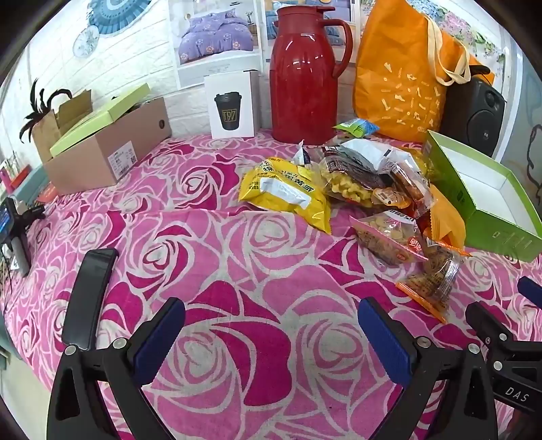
> What is the direct line distance between the green box at (115, 104) and the yellow bag at (277, 185)?
(a) 0.38 m
(b) 0.22 m
(a)
> length the yellow bag at (277, 185) please
(a) 0.10 m
(b) 0.06 m
(a)
> Which lies at a shorter distance from the camera: the green box at (115, 104) or the pink cloth at (271, 356)?
(a) the green box
(b) the pink cloth
(b)
